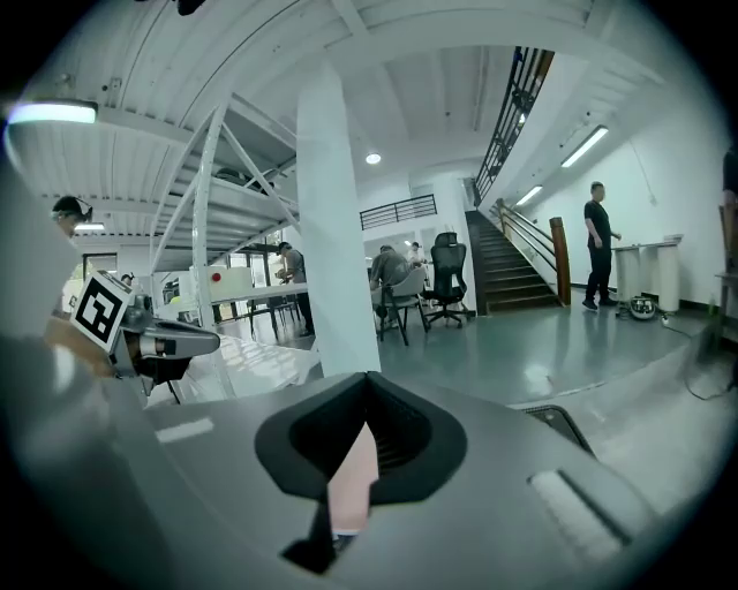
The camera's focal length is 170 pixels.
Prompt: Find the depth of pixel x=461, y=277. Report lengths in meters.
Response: 2.004 meters

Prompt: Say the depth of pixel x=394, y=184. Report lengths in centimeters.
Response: 672.1 centimeters

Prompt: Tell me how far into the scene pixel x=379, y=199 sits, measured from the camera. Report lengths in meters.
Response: 6.957 meters

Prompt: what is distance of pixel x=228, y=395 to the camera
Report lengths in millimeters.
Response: 389 millimeters

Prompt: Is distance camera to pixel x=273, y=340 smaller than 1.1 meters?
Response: No

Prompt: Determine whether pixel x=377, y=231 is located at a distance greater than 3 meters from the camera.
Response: Yes

